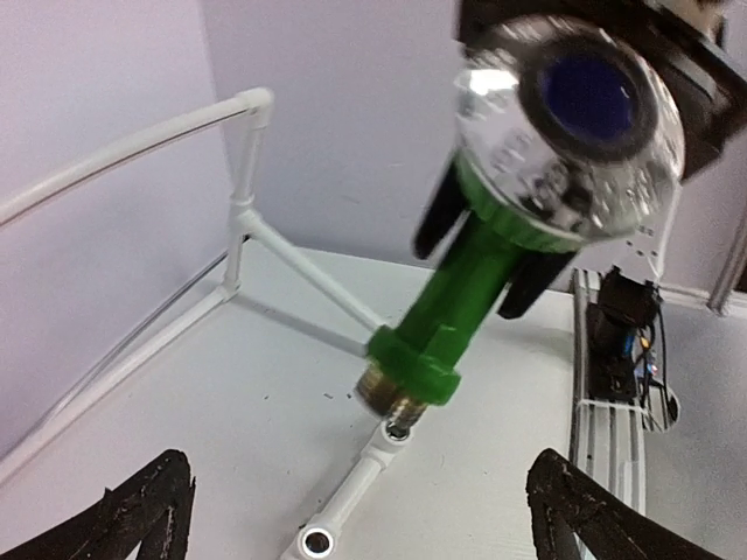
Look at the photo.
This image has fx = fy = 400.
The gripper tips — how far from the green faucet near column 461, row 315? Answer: about 0.049 m
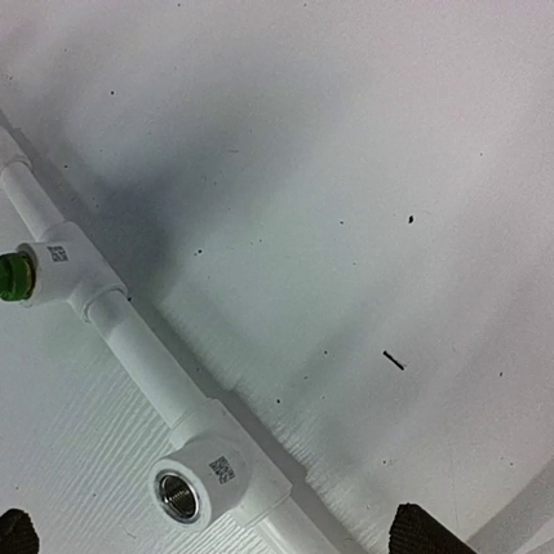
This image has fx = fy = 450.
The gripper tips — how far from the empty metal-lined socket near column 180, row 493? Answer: about 0.100 m
